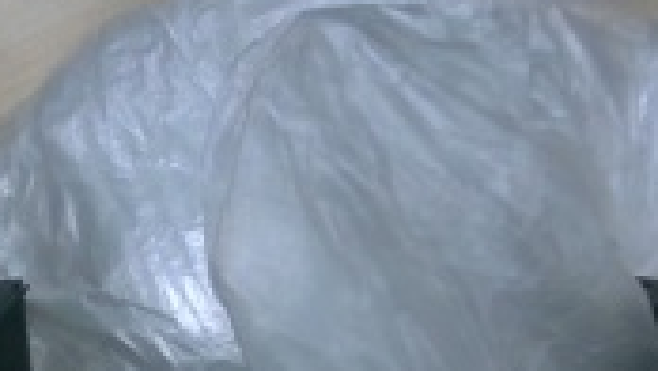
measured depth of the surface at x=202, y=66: 10.9 cm
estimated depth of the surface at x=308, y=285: 8.7 cm
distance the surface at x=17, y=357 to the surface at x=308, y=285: 3.3 cm
